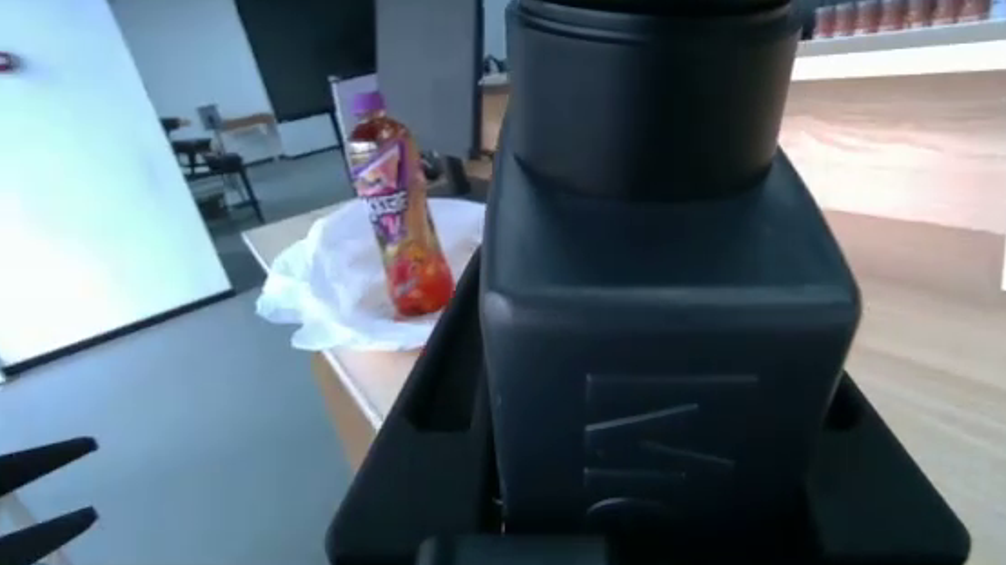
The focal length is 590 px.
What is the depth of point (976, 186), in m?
0.515
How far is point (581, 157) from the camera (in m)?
0.067
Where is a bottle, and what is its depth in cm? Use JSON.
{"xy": [387, 177], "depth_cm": 57.3}
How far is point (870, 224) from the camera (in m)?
0.592
